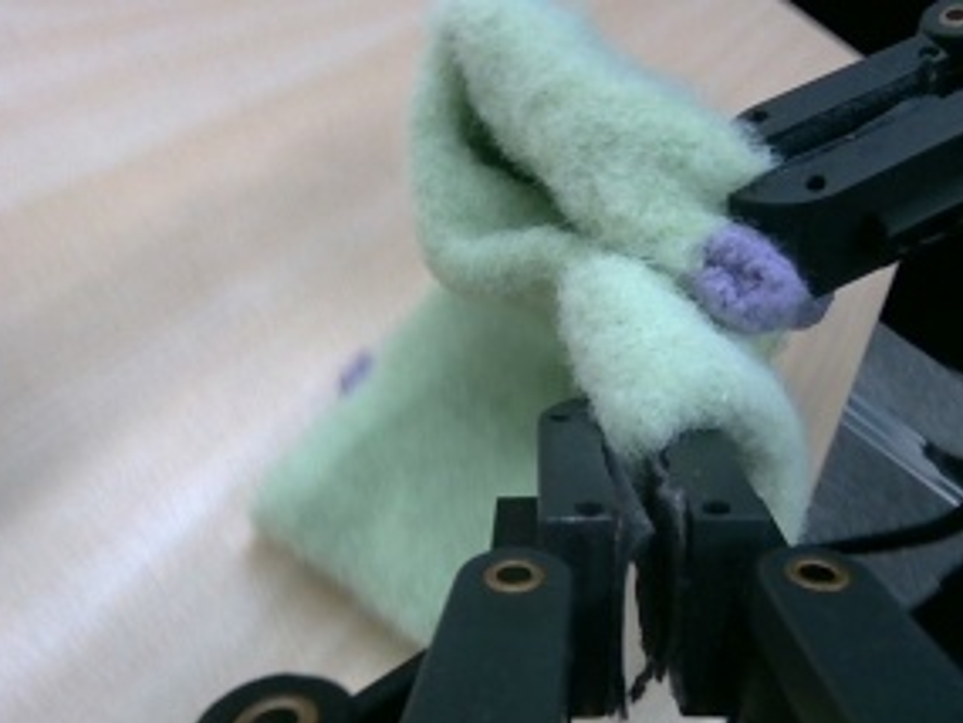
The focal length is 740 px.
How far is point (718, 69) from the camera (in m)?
0.318
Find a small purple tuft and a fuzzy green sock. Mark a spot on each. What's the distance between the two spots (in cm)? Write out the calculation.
Small purple tuft: pixel (748, 285), depth ≈ 9.4 cm
Fuzzy green sock: pixel (613, 292), depth ≈ 9.5 cm
Difference across the image ≈ 1.7 cm
Depth difference = 9.5 - 9.4 = 0.1 cm
Distance = √(difference across the image² + depth difference²) = √(1.7² + 0.1²) = 1.7 cm
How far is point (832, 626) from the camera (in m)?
0.058
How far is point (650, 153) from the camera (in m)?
0.105
